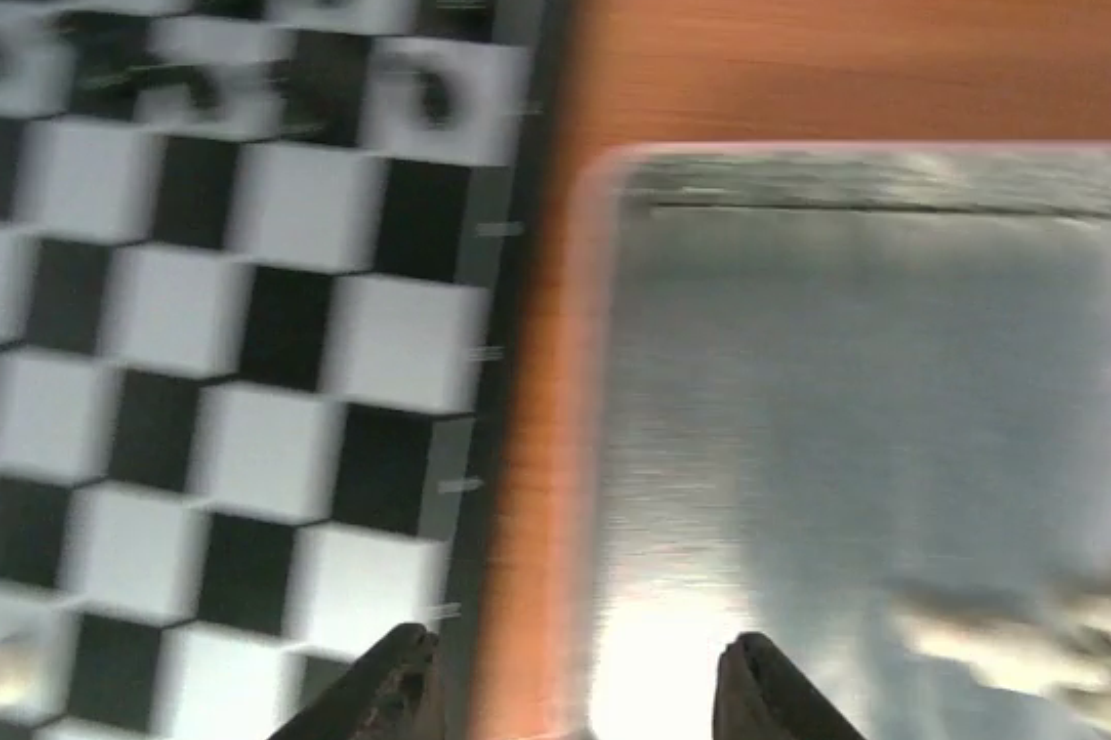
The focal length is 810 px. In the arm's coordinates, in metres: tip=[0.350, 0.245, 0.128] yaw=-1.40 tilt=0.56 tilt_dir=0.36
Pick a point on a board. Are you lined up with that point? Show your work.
Board: pixel (236, 138)
Spot straight below the gripper: (642, 546)
Offset right in the picture ≈ -0.104 m
Offset up in the picture ≈ 0.108 m
Picture right, in the arm's axes = (cos(yaw), sin(yaw)) = (cos(-1.40), sin(-1.40)) = (0.170, -0.985)
Picture up, in the arm's axes = (-sin(yaw), cos(yaw)) = (0.985, 0.170)
Move = offset right × picture right + offset up × picture up = -0.104 × (0.170, -0.985) + 0.108 × (0.985, 0.170) = (0.089, 0.121) m
Goal = tip + move = (0.350, 0.245) + (0.089, 0.121) = (0.439, 0.366) m
Distance to move = √(0.089² + 0.121²) = 0.150 m
Lined up (within 0.02 m)? 0.150 ≥ 0.02, so no
